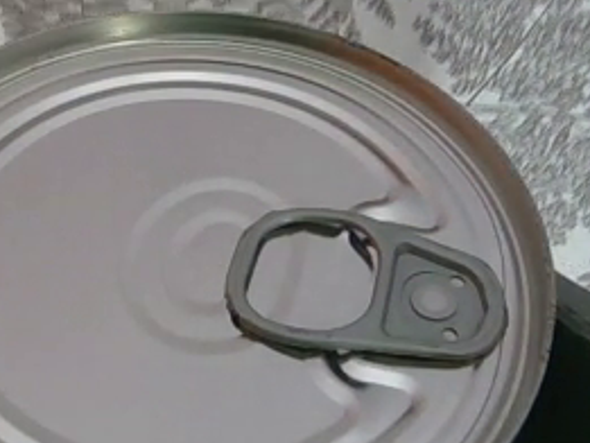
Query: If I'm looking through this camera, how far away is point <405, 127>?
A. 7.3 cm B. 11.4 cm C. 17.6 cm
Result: B
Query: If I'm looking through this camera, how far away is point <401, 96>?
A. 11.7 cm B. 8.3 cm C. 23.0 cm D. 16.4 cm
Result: A
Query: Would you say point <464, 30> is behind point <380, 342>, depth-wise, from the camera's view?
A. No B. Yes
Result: B
